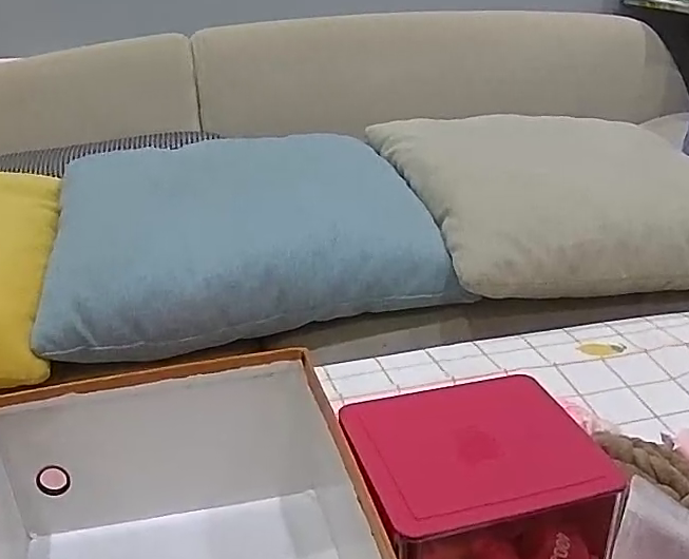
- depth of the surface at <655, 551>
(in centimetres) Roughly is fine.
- Looks like 38 centimetres.
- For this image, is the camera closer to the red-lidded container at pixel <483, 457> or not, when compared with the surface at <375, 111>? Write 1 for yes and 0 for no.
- 1
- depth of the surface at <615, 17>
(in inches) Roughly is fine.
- 61 inches or so.
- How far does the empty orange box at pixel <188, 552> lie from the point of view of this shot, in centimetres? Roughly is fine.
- It's about 49 centimetres away.
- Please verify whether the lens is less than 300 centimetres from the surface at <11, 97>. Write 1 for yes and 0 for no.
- 1
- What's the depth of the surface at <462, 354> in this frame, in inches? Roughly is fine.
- 29 inches, roughly.
